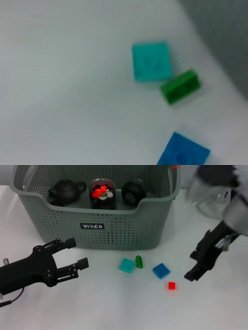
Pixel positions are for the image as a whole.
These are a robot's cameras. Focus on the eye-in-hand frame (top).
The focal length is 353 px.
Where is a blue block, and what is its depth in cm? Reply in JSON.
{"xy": [183, 158], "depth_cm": 28.1}
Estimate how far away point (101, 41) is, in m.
0.328
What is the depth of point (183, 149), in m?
0.282
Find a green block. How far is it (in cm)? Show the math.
Position in the image: (181, 85)
Edges: (164, 96), (198, 76)
Size in the image = √((198 − 164)² + (96 − 76)²) = 39 px
Physical size ≈ 3.2 cm
Distance from the camera = focal length × physical size ÷ size in the image = 353 × 3.2 ÷ 39 = 29.0 cm
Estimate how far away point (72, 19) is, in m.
0.338
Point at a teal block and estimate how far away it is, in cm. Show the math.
Position in the image: (151, 61)
Edges: (150, 42), (153, 81)
Size in the image = √((153 − 150)² + (81 − 42)²) = 39 px
Physical size ≈ 3.6 cm
Distance from the camera = focal length × physical size ÷ size in the image = 353 × 3.6 ÷ 39 = 32.6 cm
